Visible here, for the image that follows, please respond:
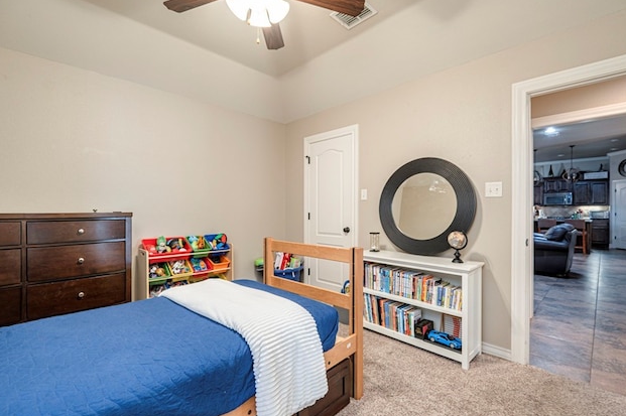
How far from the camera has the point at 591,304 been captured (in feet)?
11.6

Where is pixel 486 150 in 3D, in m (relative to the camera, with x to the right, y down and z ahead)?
(1.43, -0.47, 2.42)

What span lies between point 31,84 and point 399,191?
3.36 m

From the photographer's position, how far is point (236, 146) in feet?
12.4

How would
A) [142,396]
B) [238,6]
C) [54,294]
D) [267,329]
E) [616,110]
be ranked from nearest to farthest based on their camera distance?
1. [142,396]
2. [267,329]
3. [238,6]
4. [54,294]
5. [616,110]

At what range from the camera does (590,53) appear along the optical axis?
6.49 ft

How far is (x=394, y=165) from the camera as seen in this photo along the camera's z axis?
306 cm

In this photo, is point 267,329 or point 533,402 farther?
point 533,402

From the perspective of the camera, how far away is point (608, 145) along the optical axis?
23.9 feet

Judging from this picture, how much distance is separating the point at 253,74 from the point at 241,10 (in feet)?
5.54

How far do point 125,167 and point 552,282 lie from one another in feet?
20.2

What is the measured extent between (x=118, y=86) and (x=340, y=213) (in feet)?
8.70

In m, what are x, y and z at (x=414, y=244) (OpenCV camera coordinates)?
(0.97, 0.35, 2.81)

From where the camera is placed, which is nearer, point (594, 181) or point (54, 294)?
point (54, 294)

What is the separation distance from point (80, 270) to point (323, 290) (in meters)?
1.90

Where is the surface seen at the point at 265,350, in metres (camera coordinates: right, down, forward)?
(-0.19, 0.58, 1.20)

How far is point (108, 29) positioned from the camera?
2.47m

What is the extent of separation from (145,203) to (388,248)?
101 inches

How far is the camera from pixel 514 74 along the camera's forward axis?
2281mm

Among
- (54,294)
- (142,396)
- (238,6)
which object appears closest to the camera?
(142,396)

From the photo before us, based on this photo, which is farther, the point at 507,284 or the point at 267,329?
the point at 507,284

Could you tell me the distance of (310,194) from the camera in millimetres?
3977

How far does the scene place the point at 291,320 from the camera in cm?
136
